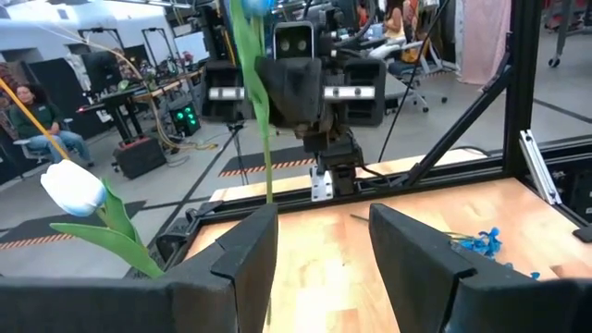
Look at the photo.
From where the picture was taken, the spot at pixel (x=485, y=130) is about 2.80 metres away.
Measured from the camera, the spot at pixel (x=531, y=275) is 0.42 metres away.
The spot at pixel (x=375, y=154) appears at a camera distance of 2.78 metres.
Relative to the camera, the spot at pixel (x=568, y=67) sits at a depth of 3.71 metres.
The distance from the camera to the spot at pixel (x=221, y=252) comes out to 0.07 metres.
